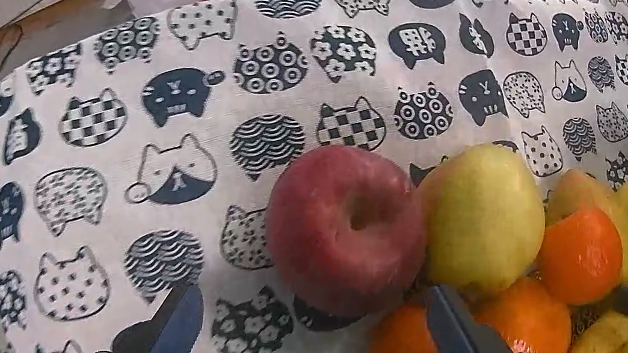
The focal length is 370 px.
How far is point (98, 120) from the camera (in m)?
0.179
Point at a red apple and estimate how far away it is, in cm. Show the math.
Position in the image: (346, 221)
Endpoints: (345, 147), (345, 316)
Size in the image = 316 - 147 = 169 px
Physical size ~ 6.8 cm
Depth = focal length * physical size / size in the image = 370 * 6.8 / 169 = 14.9 cm
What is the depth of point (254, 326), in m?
0.173
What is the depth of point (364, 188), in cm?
14.2
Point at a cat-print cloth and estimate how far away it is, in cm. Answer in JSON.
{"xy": [115, 172], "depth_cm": 17.5}
